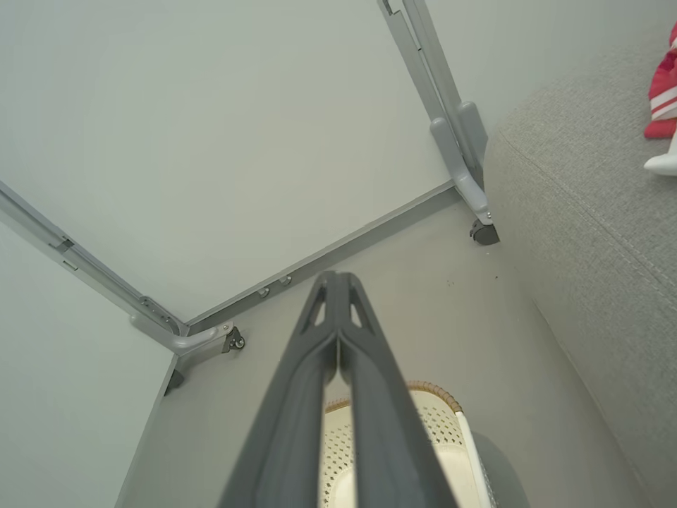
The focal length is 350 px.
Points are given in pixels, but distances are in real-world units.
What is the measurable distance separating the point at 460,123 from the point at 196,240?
2.374 ft

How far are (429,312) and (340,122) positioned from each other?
45.7 cm

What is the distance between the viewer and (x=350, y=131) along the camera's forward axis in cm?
78.9

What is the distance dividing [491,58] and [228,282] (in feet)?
2.83

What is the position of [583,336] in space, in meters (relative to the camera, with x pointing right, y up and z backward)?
(0.215, -0.073, -0.307)

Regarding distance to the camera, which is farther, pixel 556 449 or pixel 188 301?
pixel 188 301

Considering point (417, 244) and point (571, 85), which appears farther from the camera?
point (417, 244)

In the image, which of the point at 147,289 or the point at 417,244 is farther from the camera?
the point at 147,289

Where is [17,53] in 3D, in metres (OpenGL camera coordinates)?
(-0.652, 0.407, -0.643)

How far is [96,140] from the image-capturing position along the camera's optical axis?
2.487 feet

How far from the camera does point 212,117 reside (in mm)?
750

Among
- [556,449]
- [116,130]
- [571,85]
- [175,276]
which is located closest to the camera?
[571,85]

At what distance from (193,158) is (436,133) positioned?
1.860 ft

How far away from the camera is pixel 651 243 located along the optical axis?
0.23 meters

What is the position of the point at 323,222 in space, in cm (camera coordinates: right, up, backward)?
(-4.1, 8.3, -92.2)

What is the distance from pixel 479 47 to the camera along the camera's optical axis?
70.0 cm

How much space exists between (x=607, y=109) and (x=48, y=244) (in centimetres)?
110.2

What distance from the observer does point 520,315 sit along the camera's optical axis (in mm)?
607

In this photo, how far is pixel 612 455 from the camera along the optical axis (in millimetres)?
418

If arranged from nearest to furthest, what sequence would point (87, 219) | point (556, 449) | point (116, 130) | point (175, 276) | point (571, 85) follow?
point (571, 85) < point (556, 449) < point (116, 130) < point (87, 219) < point (175, 276)

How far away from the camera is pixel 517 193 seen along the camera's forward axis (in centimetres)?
38.2

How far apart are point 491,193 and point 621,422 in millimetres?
293

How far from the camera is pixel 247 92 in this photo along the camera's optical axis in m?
0.73
